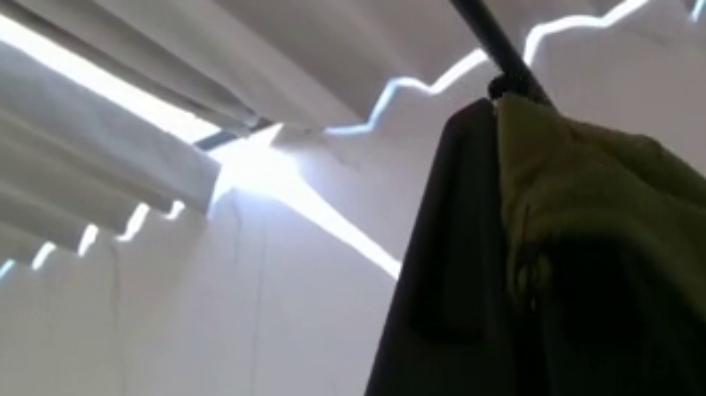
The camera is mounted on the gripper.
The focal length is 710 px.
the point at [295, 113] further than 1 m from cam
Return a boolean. true
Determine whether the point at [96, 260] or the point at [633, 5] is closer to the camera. The nearer to the camera, of the point at [96, 260] and the point at [633, 5], is the point at [633, 5].
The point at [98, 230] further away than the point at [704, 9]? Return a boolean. true
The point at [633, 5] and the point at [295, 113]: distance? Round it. The direct distance between the point at [633, 5] and the point at [295, 113] works out to 0.8 m.
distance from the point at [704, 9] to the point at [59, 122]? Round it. The direct distance between the point at [704, 9] and the point at [59, 122] works out to 1.4 m.
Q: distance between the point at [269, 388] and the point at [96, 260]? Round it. From the point at [269, 388] to the point at [96, 260] it is 0.8 m.
